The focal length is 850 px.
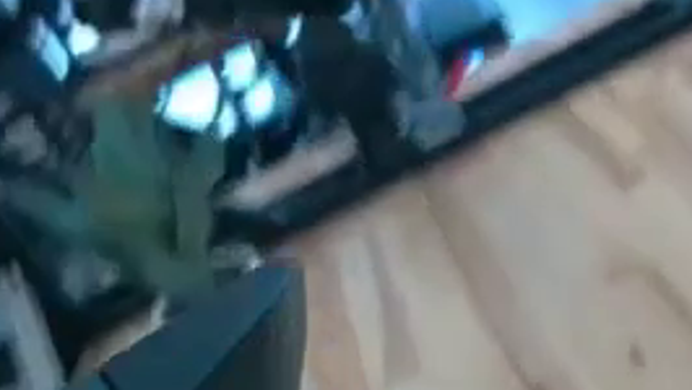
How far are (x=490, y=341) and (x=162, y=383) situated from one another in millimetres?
534

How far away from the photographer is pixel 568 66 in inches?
33.14

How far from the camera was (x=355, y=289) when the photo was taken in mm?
725

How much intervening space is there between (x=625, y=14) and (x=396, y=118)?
27.7 centimetres

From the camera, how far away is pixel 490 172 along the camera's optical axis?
2.557 ft

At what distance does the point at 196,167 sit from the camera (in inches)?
25.51

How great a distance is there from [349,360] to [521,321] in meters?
0.138

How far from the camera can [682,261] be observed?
21.91 inches

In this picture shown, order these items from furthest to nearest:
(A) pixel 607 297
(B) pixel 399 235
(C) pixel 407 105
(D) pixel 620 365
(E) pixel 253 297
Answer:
(C) pixel 407 105
(B) pixel 399 235
(A) pixel 607 297
(D) pixel 620 365
(E) pixel 253 297

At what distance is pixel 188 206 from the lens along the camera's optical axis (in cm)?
64.7

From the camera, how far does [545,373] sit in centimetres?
53.9

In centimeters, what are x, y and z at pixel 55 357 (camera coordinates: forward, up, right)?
(85.8, -15.3, -27.2)

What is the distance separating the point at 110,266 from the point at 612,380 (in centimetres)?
37.5

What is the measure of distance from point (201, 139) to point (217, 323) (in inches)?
23.02

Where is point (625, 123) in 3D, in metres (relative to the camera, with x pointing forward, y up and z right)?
(0.733, 0.064, 0.250)

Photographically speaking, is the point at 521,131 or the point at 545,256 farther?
the point at 521,131

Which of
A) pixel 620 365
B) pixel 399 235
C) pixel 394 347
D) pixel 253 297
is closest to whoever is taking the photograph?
pixel 253 297

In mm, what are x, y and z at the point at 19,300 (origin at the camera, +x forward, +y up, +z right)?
(823, -95, -293)

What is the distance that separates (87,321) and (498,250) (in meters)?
0.437

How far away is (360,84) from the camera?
2.661 ft

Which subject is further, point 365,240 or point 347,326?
point 365,240

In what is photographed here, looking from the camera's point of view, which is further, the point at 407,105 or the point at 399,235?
the point at 407,105

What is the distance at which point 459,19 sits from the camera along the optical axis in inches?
94.60
